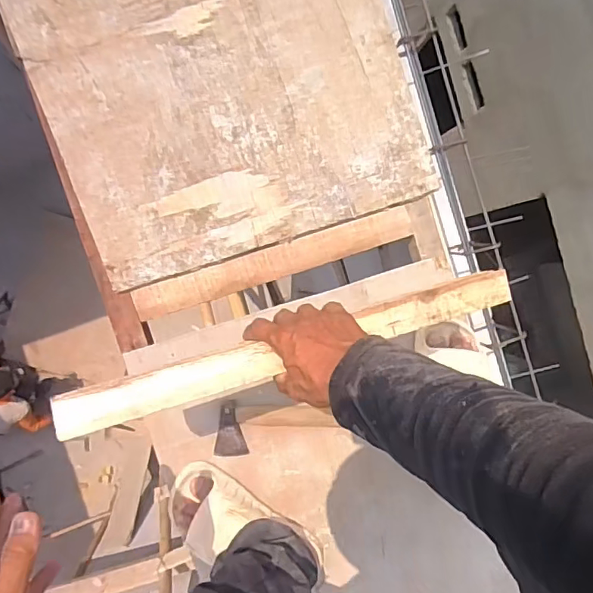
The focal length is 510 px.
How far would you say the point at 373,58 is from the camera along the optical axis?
88.2cm

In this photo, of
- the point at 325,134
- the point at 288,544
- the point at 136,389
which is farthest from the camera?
the point at 325,134

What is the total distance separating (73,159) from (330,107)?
43.6 centimetres

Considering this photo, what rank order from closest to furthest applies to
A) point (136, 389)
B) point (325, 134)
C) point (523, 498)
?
point (523, 498) → point (136, 389) → point (325, 134)

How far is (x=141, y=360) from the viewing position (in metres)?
0.852

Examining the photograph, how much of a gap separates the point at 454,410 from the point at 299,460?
622 millimetres

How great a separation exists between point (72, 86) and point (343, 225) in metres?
0.495

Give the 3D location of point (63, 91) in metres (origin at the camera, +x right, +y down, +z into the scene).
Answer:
(-0.370, -0.324, 0.803)

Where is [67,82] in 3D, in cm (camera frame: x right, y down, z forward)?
(-36.4, -34.0, 80.6)

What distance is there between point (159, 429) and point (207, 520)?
16.8 cm

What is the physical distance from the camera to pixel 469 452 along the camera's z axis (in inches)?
12.05

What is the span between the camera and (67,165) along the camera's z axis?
0.819m

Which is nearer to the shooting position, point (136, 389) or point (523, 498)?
point (523, 498)

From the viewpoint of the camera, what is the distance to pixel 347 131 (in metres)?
0.884

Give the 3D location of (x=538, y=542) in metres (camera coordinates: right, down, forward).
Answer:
(0.125, 0.127, 0.261)

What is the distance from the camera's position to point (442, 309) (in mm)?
574

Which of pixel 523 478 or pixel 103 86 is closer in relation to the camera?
pixel 523 478

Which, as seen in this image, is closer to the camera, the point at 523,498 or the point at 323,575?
the point at 523,498

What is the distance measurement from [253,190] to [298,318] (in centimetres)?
41.6

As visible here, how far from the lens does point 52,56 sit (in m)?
0.804

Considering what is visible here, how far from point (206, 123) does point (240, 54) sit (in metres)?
0.129

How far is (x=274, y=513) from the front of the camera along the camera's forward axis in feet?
2.918

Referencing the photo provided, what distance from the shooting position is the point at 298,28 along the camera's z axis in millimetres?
865
